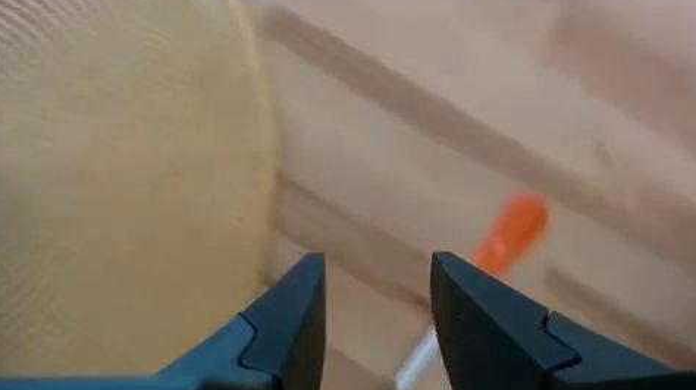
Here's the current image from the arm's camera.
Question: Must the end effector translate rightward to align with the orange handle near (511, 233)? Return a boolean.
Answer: True

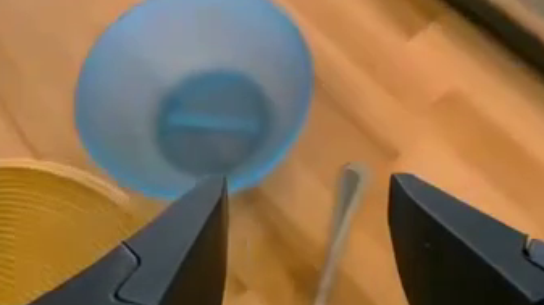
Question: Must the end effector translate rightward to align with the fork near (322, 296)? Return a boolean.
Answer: True

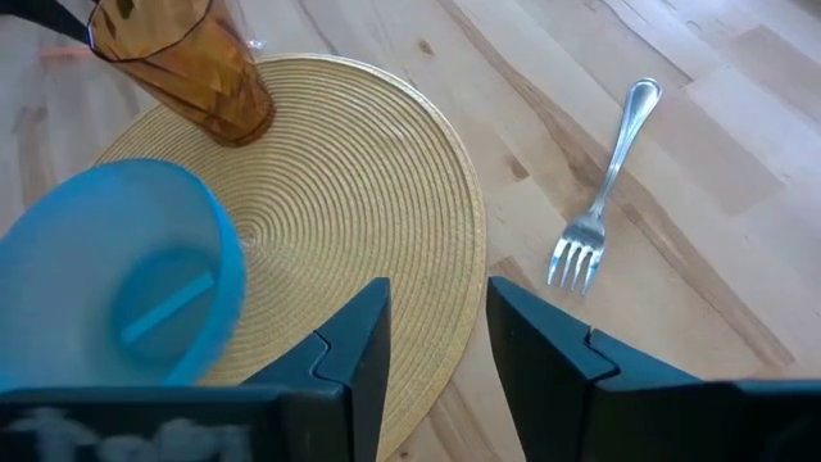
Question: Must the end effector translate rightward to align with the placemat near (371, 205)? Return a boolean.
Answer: False

